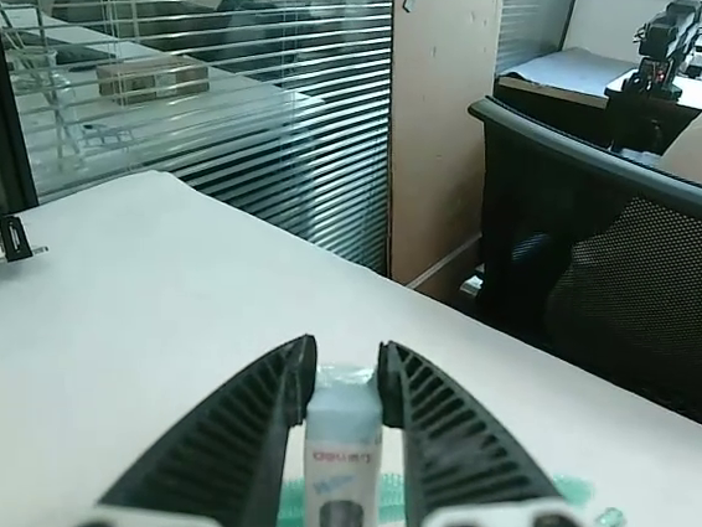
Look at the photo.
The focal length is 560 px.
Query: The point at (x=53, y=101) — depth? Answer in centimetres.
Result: The camera is 72 cm from the point at (x=53, y=101).
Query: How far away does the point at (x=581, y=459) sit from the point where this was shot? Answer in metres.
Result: I'd estimate 0.42 m.
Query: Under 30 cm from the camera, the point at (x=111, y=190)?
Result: No
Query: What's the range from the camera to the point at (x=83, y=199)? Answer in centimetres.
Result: About 68 cm from the camera.
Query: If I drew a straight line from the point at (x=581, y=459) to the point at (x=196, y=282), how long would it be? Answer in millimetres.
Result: Just about 382 mm.
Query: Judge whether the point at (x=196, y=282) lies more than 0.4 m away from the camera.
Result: Yes
